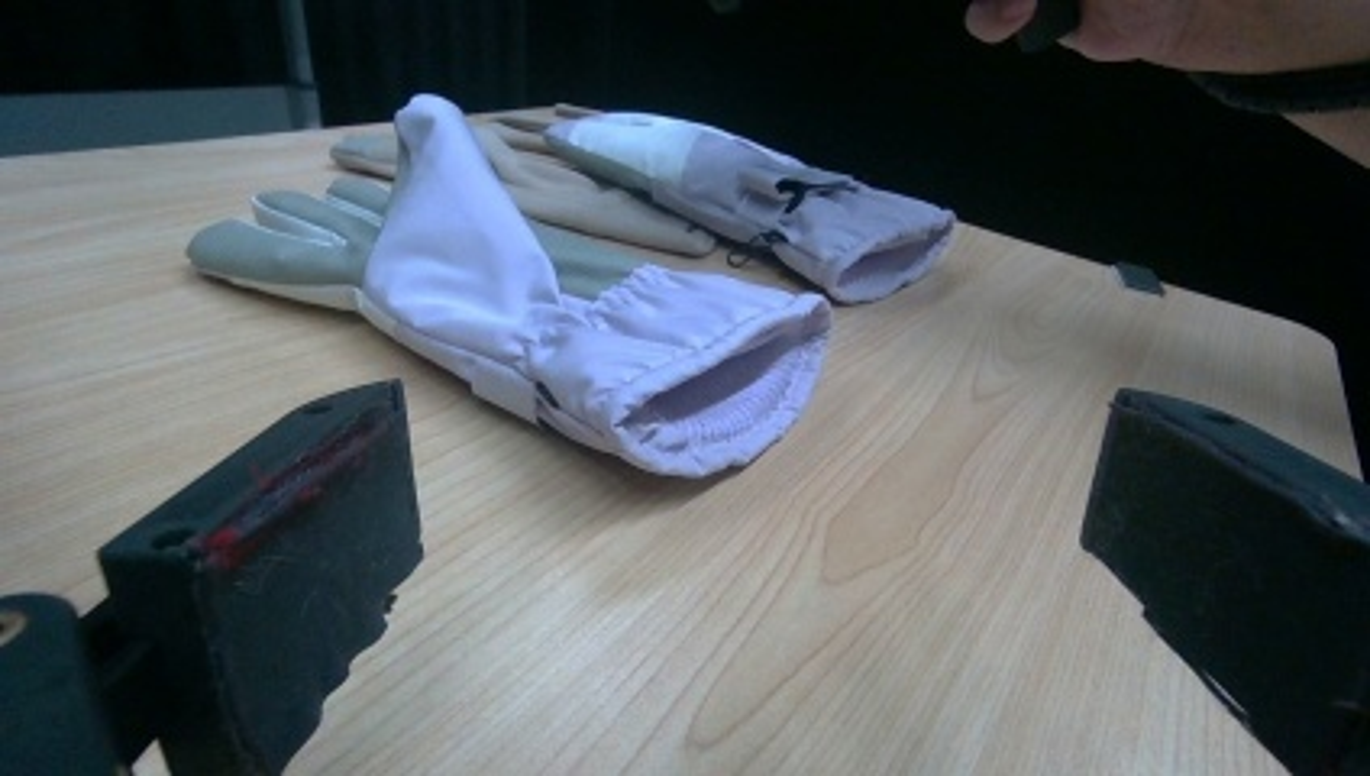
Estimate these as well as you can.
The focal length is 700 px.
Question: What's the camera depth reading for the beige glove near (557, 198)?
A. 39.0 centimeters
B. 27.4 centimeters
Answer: A. 39.0 centimeters

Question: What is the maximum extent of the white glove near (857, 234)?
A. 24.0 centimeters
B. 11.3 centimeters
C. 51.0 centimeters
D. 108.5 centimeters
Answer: A. 24.0 centimeters

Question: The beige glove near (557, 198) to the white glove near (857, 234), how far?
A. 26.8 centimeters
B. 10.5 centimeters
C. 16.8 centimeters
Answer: C. 16.8 centimeters

